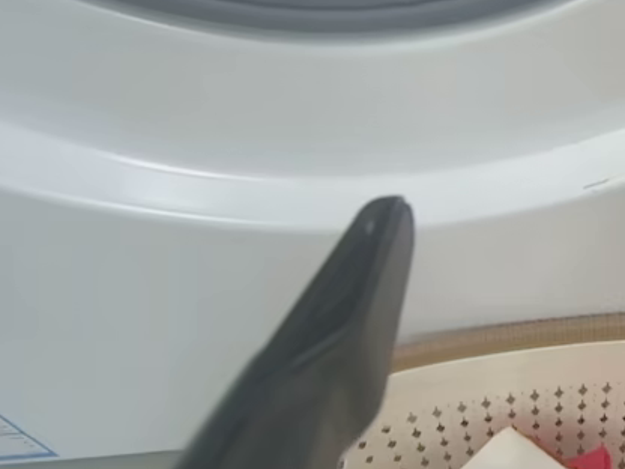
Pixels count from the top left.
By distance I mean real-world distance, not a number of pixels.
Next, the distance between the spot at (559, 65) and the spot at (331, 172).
~10.1 cm
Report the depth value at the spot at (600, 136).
Its depth is about 26.9 cm.
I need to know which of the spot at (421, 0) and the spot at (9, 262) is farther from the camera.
The spot at (9, 262) is deeper.
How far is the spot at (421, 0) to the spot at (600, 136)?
About 9.0 cm.
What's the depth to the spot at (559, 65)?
24.9 cm from the camera.
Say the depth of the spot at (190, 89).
It's about 27.9 cm away.
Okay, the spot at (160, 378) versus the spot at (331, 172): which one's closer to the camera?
The spot at (331, 172) is the nearer one.
